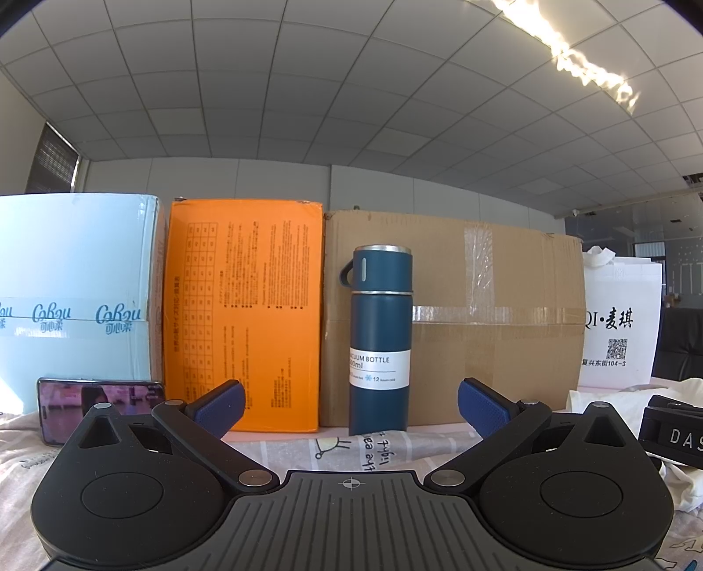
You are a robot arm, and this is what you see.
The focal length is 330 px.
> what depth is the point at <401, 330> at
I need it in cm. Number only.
32.3
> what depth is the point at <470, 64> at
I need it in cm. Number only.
180.9
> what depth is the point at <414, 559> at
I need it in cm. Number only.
4.1
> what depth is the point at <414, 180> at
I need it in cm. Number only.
425.8
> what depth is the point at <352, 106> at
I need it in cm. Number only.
258.9
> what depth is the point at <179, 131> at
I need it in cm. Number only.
281.0
